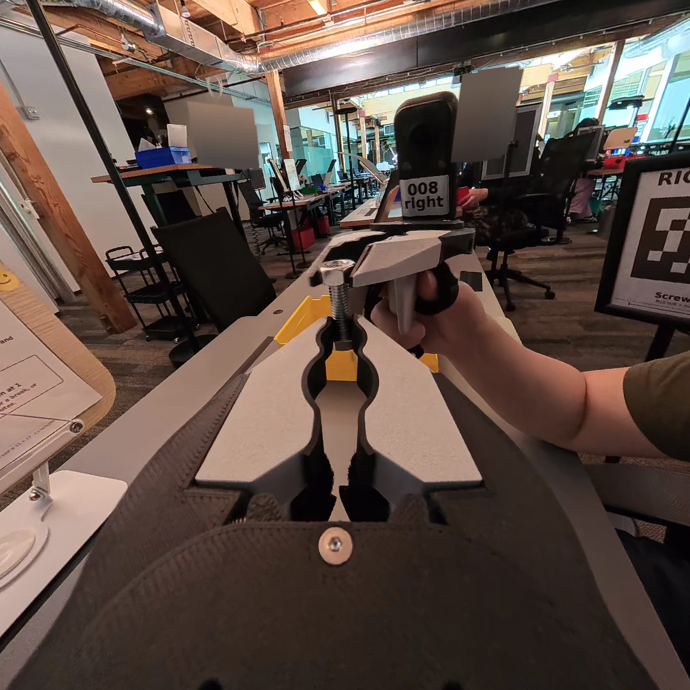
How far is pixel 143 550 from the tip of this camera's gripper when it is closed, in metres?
0.12

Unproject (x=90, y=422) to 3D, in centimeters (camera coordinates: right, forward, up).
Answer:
(-30.9, 35.1, -9.4)

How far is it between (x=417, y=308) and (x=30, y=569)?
513 mm

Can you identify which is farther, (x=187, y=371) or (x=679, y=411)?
(x=187, y=371)

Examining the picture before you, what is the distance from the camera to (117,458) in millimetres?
464

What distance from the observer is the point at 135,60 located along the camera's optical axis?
13.854ft

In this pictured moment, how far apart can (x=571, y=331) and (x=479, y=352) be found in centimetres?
203.8

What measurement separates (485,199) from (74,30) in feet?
18.44

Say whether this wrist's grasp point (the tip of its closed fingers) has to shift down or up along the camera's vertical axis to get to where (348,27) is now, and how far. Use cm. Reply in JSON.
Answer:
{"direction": "up", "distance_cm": 471.5}

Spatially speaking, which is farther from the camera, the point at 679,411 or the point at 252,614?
the point at 679,411

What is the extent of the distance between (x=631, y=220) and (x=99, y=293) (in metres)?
3.29

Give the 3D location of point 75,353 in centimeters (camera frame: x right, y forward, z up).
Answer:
(-33.5, 36.0, -1.0)

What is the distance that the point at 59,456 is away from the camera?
1.46m

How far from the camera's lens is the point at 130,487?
6.4 cm

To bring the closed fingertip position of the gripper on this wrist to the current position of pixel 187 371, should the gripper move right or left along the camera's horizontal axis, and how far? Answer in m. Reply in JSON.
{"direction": "left", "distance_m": 0.362}

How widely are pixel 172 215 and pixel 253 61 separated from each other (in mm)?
4003

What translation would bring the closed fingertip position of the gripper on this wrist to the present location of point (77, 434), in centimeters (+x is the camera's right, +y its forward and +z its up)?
(-30.1, 17.4, -11.5)

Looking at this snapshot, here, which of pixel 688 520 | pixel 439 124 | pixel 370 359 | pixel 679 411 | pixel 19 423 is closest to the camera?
pixel 370 359

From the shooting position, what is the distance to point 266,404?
0.08 m

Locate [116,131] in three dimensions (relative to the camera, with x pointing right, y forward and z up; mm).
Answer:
(-3473, 4409, 3249)

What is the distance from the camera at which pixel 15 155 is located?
1.98m

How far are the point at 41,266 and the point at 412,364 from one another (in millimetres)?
5197

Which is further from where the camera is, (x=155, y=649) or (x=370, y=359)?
(x=370, y=359)

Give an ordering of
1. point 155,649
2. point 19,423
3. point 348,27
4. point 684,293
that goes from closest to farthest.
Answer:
point 155,649
point 19,423
point 684,293
point 348,27

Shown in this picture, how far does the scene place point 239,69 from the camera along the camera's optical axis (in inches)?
186.35

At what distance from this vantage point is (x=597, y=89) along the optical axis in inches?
193.96

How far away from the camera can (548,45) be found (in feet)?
15.43
